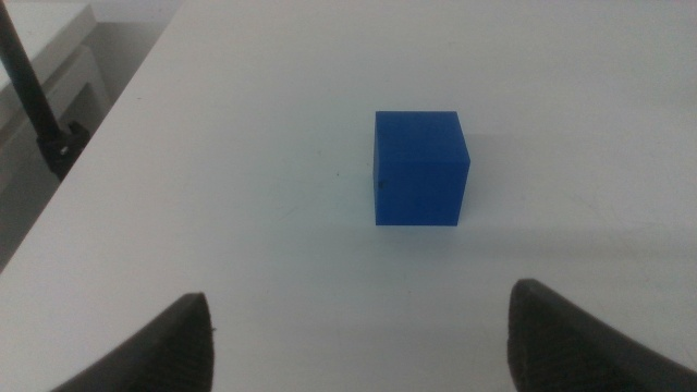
<question>You're looking through the wrist camera. How would you move to aim straight at the dark rod @ (15, 60)?</question>
<answer>0.276 m to the left, 0.025 m up.</answer>
<question>With respect to the gripper, is the blue cube @ (422, 157) located on the left or on the right?</question>
<answer>Right.</answer>
<question>What's the remaining forward stroke to the blue cube @ (422, 157)?</question>
<answer>Approx. 0.147 m.</answer>
